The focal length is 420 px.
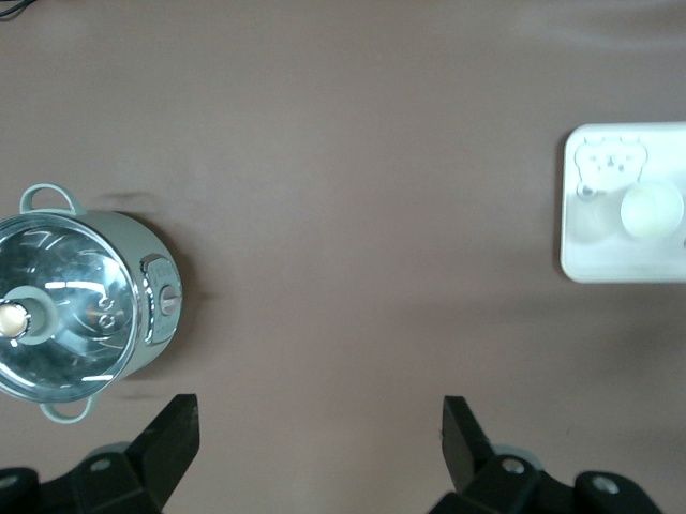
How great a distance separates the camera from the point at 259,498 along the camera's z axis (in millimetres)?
667

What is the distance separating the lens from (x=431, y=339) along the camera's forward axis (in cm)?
63.0

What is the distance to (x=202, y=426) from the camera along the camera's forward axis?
0.660m

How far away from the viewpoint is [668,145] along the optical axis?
1.925 ft

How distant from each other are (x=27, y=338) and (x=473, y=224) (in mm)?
590

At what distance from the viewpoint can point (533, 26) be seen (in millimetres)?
582

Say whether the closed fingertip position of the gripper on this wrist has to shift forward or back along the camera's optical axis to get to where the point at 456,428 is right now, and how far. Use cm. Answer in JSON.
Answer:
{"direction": "back", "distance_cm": 3.4}

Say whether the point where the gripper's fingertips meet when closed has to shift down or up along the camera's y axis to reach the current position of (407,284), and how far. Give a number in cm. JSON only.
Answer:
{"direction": "up", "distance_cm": 2.8}

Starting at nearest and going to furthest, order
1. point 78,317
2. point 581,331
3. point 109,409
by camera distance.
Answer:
point 78,317 → point 581,331 → point 109,409

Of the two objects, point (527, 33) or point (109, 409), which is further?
point (109, 409)

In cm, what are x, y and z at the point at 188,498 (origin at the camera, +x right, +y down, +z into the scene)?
(-25.9, 38.7, 67.3)

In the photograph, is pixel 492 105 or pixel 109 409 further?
pixel 109 409

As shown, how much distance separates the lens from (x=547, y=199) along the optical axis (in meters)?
0.603

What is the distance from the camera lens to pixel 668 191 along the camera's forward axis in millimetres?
545

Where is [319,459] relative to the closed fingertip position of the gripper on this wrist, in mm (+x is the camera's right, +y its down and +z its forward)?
(-32, 253, 492)

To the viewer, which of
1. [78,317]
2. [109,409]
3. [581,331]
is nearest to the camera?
[78,317]

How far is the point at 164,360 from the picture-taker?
65.3 cm

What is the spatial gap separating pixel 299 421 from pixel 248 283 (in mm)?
232

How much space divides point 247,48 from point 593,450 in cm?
80.0

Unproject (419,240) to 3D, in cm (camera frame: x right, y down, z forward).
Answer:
(10.8, -3.2, 61.7)

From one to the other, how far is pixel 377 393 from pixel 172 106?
53.4 centimetres

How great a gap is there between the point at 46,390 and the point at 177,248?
0.815ft

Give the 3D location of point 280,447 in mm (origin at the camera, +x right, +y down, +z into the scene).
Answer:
(-105, 295, 657)

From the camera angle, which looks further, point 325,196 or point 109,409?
point 109,409

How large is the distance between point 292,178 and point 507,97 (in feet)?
1.089

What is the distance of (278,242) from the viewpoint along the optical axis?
2.056 feet

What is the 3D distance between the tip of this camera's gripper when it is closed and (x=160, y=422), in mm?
60
